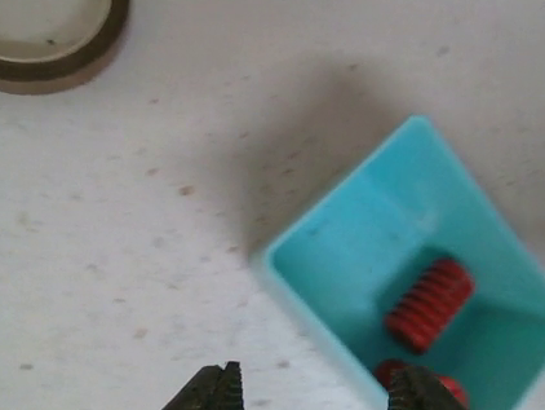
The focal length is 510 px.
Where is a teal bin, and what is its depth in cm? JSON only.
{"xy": [408, 210], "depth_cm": 30.1}
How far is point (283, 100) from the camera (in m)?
0.30
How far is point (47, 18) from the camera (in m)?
0.26
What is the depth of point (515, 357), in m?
0.27
